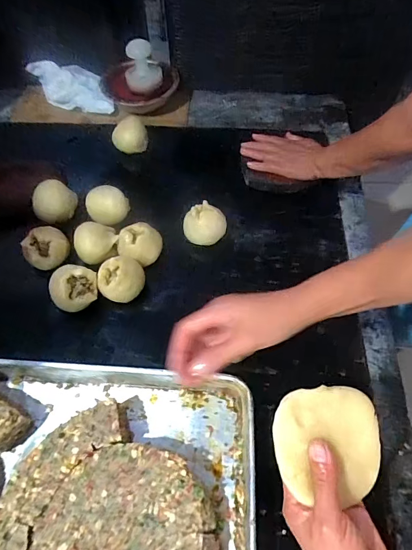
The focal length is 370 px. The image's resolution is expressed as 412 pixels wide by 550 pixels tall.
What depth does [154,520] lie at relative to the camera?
0.412m

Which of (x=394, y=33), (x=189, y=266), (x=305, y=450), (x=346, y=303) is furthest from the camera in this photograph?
(x=394, y=33)

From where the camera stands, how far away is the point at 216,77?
99.2 centimetres

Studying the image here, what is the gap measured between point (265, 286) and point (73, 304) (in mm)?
315

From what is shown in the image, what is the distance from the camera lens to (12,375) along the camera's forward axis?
0.543 metres

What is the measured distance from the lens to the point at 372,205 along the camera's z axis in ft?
5.761

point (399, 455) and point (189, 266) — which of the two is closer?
point (399, 455)

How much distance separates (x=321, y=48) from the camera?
0.892 metres

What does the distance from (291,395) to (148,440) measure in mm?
256

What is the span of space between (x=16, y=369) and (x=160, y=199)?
0.413m

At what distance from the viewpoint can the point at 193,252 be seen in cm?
68.3

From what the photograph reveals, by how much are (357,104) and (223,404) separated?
0.940 m

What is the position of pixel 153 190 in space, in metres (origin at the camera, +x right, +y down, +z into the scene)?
(-0.109, -0.176, 0.773)

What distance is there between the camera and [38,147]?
0.798 metres

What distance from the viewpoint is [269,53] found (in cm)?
90.6

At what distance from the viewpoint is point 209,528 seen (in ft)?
1.353

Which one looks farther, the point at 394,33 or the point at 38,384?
the point at 394,33

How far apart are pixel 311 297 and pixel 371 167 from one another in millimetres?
361

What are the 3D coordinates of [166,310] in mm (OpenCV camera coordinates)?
(-66, 59, 624)

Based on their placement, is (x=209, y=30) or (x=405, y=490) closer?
(x=405, y=490)

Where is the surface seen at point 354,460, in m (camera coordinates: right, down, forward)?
(0.131, 0.163, 0.328)

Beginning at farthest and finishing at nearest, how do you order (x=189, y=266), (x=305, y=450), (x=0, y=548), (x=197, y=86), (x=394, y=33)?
(x=197, y=86), (x=394, y=33), (x=189, y=266), (x=0, y=548), (x=305, y=450)

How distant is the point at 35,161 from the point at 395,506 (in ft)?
2.865
